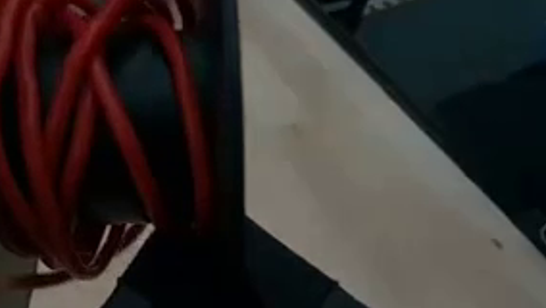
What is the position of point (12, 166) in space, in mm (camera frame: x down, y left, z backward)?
(2, 42, -94)

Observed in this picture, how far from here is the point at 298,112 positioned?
1.630 feet

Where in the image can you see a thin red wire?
(56, 106)

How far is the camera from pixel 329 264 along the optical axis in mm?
407

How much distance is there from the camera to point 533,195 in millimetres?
471

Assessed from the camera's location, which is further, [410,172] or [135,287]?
[410,172]

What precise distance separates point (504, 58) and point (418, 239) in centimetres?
167.3

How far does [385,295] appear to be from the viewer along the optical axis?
1.317 feet

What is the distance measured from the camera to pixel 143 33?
0.333 feet

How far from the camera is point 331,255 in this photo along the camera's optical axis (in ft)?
1.351

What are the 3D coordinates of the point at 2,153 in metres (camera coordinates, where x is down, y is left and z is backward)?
(0.000, 0.042, -0.092)

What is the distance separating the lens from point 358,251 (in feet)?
1.375

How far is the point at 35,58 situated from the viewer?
95mm

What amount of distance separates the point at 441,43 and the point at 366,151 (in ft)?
5.176

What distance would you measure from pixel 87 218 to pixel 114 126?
0.019 m

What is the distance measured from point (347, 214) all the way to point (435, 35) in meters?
1.656

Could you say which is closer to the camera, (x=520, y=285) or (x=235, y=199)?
(x=235, y=199)

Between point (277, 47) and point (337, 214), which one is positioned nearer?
point (337, 214)
